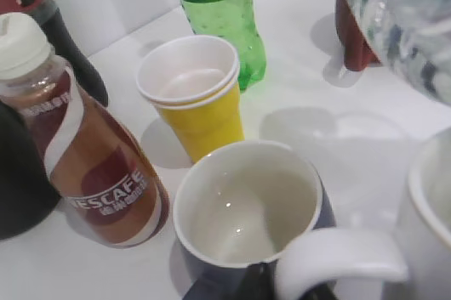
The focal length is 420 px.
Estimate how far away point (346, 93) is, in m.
0.36
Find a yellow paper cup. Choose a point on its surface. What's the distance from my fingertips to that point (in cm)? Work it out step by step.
Where the fingertips would meet: at (280, 292), depth ≈ 12.0 cm
Yellow paper cup: at (188, 77), depth ≈ 31.7 cm
Ahead = object depth - fingertip depth = 31.7 - 12.0 = 19.7 cm
Right of the fingertips ≈ -6.6 cm
Down from the fingertips ≈ -11.1 cm
Distance = √(ahead² + right² + down²) = √(19.7² + (-6.6)² + (-11.1)²) = 23.6 cm
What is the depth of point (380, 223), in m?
0.28
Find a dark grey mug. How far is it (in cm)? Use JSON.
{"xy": [252, 195], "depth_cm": 25.7}
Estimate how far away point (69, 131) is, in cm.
22.5
